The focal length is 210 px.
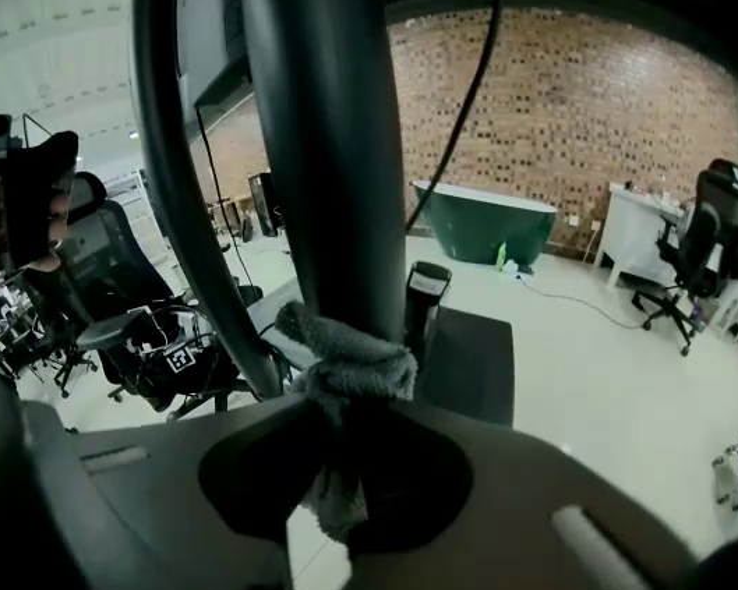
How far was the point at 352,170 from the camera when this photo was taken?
0.264 feet

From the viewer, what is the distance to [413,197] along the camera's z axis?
2282 mm

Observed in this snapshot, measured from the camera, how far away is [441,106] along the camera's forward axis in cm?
160.4

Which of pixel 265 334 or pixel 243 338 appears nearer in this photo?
pixel 243 338

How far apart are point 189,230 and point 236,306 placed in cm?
10.9

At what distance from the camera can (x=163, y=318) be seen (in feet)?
1.452

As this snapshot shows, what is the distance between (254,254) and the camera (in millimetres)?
2547

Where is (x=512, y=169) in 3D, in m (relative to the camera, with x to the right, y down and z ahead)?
(1.400, -1.167, 1.652)

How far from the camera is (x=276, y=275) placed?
194.8 centimetres

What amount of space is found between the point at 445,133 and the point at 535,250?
1389 millimetres

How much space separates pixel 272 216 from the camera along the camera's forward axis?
282.2 cm

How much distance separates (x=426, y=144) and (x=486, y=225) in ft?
3.658

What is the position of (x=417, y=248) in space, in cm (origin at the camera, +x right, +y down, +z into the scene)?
(52.4, -48.6, 220.7)

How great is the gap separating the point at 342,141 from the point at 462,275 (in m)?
1.755

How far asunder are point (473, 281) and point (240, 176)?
14.398ft

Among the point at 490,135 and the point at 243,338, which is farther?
the point at 490,135

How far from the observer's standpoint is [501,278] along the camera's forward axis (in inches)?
61.20

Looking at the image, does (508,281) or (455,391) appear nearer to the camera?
(455,391)

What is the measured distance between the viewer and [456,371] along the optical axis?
257 millimetres

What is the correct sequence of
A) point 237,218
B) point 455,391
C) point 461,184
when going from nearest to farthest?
point 455,391, point 461,184, point 237,218

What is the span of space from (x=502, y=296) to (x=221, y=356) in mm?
1605

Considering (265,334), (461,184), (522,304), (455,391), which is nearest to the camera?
(455,391)

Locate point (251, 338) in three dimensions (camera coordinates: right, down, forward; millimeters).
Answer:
(-163, 62, 266)
